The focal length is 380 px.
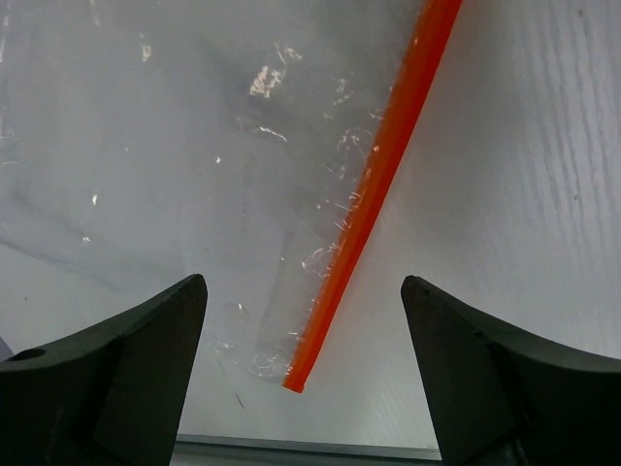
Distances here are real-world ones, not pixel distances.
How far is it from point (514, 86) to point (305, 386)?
213 millimetres

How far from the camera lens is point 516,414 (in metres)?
0.072

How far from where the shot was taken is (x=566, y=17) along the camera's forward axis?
127mm

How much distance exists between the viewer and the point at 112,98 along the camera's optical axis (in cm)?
21.2

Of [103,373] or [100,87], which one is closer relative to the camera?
[103,373]

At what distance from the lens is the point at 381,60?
0.504 feet

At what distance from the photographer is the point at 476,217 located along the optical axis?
0.549ft

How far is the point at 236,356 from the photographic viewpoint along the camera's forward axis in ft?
0.889

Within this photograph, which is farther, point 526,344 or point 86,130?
point 86,130

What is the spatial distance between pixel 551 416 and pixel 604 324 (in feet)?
0.460

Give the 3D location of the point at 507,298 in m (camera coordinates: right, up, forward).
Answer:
(0.093, -0.029, 0.178)

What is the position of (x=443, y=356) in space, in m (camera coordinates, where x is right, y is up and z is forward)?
(0.039, -0.035, 0.110)

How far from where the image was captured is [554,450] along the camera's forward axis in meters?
0.064

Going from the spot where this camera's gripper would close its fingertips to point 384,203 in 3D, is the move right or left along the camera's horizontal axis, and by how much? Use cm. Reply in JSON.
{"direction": "right", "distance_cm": 3.6}

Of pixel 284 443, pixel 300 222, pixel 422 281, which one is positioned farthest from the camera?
pixel 284 443

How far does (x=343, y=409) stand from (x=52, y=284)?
26.2 centimetres

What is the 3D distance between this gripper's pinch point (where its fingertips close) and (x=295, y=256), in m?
0.064

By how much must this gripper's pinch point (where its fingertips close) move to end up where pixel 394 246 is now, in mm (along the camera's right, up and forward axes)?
(43, 15, 39)

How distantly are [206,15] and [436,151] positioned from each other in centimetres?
12.1

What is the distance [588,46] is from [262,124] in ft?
0.435

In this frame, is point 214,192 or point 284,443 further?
point 284,443

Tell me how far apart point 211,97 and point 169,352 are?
13.0 centimetres

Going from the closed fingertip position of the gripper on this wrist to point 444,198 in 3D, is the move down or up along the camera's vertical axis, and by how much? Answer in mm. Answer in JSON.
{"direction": "up", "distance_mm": 36}

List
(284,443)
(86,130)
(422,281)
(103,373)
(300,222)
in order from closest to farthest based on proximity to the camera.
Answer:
(103,373), (422,281), (300,222), (86,130), (284,443)

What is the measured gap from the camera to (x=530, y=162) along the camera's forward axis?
0.150 meters

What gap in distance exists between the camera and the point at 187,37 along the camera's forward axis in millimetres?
180

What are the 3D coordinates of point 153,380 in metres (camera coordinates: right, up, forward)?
(-0.043, -0.039, 0.101)
